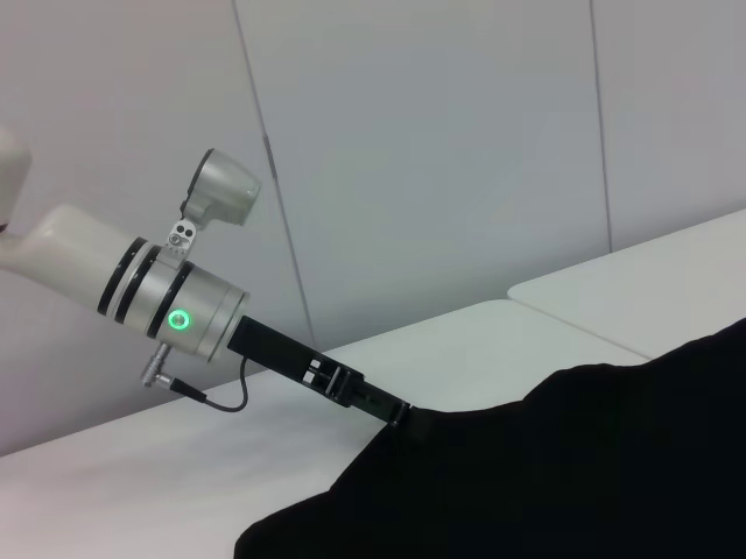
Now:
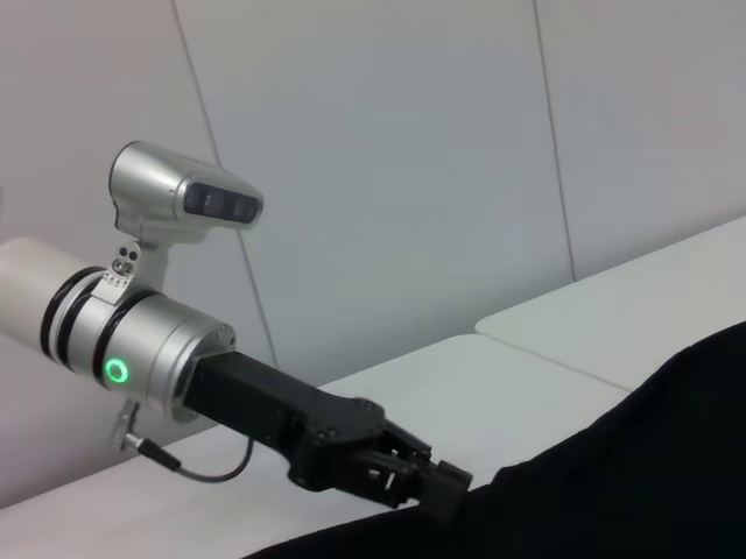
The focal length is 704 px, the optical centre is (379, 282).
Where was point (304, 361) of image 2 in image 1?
[335, 317]
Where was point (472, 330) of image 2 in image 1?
[504, 295]
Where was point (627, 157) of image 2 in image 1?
[674, 128]
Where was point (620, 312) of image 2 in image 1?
[655, 286]
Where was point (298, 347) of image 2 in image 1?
[330, 303]
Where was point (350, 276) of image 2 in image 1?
[384, 236]
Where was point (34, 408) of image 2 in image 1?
[74, 347]
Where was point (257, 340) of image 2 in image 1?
[290, 294]
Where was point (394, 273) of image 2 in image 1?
[428, 235]
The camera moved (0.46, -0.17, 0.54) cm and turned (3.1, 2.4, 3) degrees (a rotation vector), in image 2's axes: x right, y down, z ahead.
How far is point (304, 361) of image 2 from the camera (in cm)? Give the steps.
Same point in image 1: (335, 317)
Lens distortion: small
With the camera's turn undone = (335, 317) rotated by (-3.1, -2.4, -3) degrees = (308, 359)
Disparity in x = 308 - 304 = 4 px, too small to triangulate
Estimated depth: about 80.3 cm
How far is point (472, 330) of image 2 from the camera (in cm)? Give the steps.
Same point in image 1: (504, 295)
Lens distortion: small
With the camera's turn undone = (504, 295) rotated by (-3.1, -2.4, -3) degrees = (476, 327)
Disparity in x = 476 - 472 = 4 px, too small to triangulate
Estimated depth: about 86.4 cm
